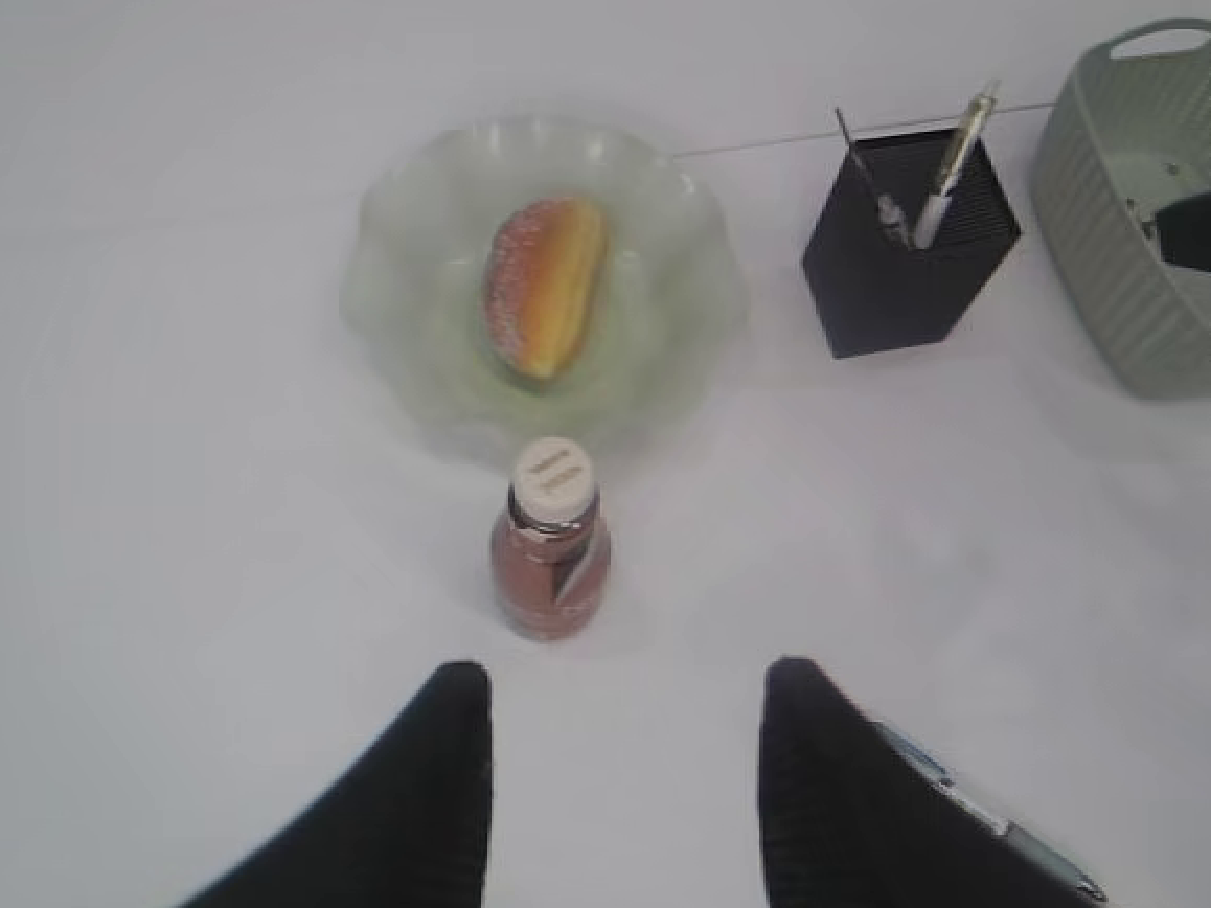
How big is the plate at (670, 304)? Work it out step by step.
Actual size ~ 21.4 cm
Edges: (393, 392), (698, 182)
Size in the image = sqrt((698 - 393)**2 + (392 - 182)**2) = 370 px
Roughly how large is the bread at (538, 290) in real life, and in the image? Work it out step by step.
Actual size ~ 10.2 cm
Edges: (519, 373), (559, 200)
Size in the image = sqrt((559 - 519)**2 + (373 - 200)**2) = 178 px
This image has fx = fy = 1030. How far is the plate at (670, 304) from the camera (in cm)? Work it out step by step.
Distance = focal length * actual size / size in the image = 1030 * 21.4 / 370 = 59.6 cm
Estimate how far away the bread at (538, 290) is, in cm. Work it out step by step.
Distance = focal length * actual size / size in the image = 1030 * 10.2 / 178 = 59.0 cm
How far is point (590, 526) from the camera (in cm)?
42.2
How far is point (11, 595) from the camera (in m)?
0.524
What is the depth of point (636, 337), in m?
0.603
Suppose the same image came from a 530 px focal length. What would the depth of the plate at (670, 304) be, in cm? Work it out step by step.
Distance = focal length * actual size / size in the image = 530 * 21.4 / 370 = 30.7 cm
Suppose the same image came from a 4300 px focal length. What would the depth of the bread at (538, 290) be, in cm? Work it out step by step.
Distance = focal length * actual size / size in the image = 4300 * 10.2 / 178 = 246.4 cm
